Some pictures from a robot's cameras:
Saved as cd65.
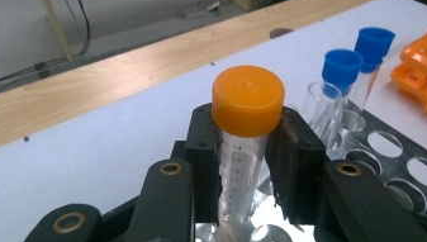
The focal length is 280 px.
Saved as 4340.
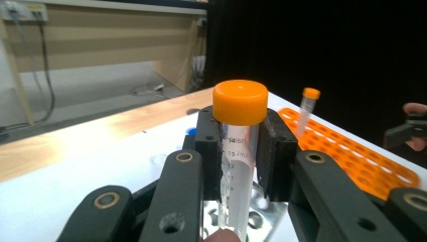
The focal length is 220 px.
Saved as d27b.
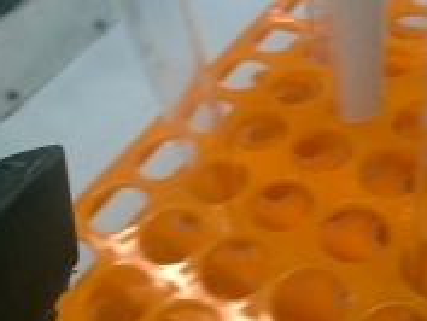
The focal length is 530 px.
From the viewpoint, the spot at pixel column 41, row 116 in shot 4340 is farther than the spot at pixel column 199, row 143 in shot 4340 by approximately 51.0 inches.
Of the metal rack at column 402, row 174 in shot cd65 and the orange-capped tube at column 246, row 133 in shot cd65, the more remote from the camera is the metal rack.
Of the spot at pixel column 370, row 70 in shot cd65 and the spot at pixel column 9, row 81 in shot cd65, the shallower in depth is the spot at pixel column 370, row 70 in shot cd65.
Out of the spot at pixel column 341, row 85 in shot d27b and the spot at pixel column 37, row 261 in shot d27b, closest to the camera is the spot at pixel column 37, row 261 in shot d27b.
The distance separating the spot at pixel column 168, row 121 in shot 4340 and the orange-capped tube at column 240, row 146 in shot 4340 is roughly 15.1 inches.
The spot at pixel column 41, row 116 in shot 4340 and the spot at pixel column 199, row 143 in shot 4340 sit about 66.5 inches from each other.
